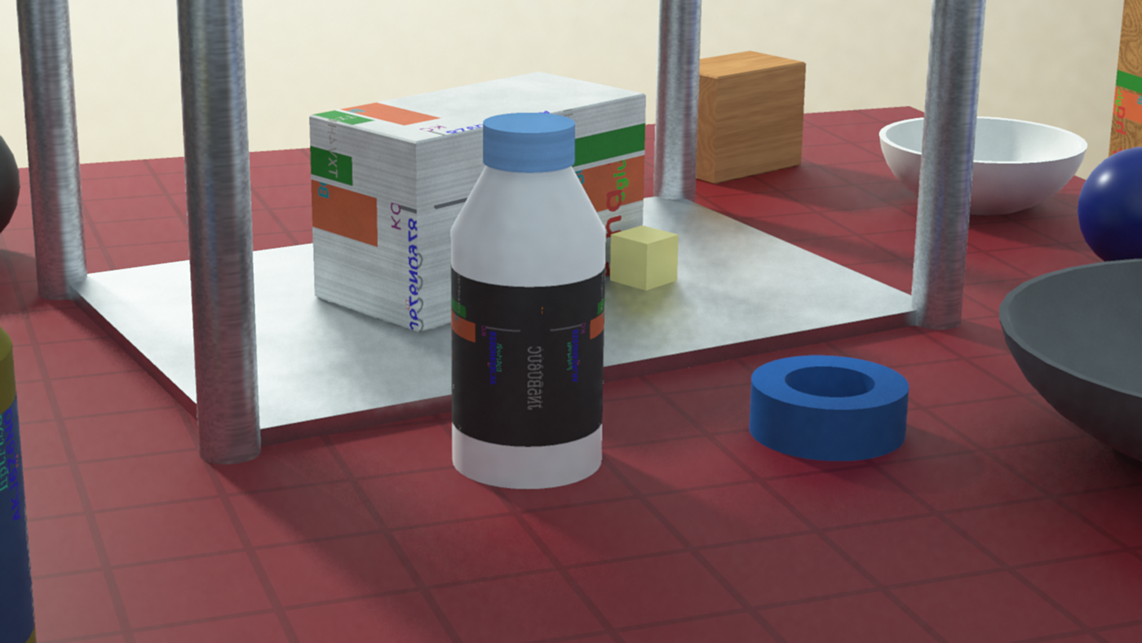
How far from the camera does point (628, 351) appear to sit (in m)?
0.771

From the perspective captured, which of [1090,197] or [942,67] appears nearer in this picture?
[942,67]

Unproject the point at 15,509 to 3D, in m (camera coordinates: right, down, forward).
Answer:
(-0.142, 0.048, 0.510)

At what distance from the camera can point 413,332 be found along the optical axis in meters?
0.790

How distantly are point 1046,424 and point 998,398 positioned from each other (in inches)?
1.14

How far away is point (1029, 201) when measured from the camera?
38.51 inches

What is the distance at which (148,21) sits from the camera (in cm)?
321.0

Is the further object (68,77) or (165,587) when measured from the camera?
(68,77)

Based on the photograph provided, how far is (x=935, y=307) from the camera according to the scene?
819mm

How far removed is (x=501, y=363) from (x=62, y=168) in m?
0.273

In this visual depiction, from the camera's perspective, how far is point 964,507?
649 mm

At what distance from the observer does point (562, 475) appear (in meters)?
0.661

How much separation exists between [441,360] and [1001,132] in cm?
41.4

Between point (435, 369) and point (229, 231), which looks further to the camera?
point (435, 369)

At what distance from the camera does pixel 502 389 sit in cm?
64.9

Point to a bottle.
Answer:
(528,312)

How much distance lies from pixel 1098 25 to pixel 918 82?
0.993 ft

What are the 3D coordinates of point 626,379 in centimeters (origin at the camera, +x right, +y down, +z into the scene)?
(2.1, 2.2, 76.1)

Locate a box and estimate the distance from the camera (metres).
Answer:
(429, 171), 0.772 metres
